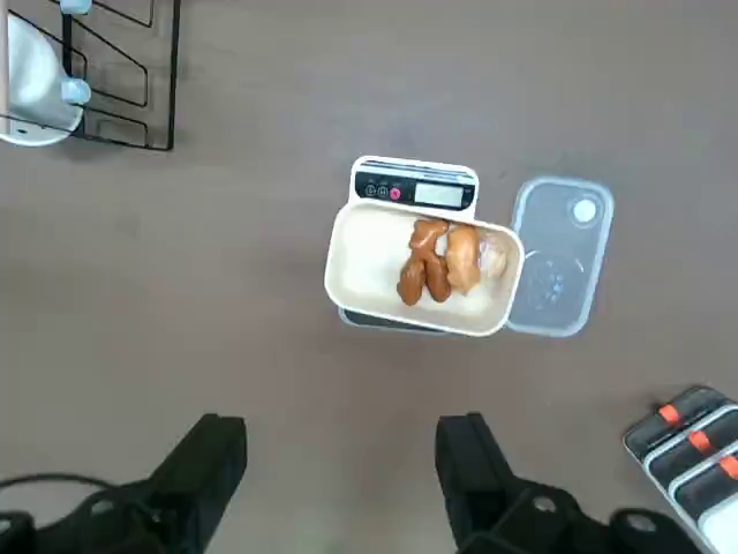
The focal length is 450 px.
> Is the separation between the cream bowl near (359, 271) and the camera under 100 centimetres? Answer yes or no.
Yes.
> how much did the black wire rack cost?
can't tell from the photo
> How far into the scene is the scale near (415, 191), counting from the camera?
Roughly 52.0 centimetres.
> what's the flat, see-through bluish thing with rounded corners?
it's a clear plastic lid.
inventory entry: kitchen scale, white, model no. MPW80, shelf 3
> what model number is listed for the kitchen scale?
it's MPW80
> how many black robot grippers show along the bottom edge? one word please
two
